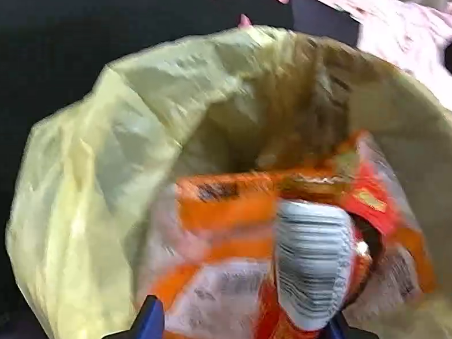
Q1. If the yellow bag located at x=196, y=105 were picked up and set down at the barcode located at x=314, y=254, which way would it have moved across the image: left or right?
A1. right

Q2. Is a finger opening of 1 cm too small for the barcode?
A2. yes

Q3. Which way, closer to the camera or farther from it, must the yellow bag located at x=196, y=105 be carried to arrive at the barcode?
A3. closer

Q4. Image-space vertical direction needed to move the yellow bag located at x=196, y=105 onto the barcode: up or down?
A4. down

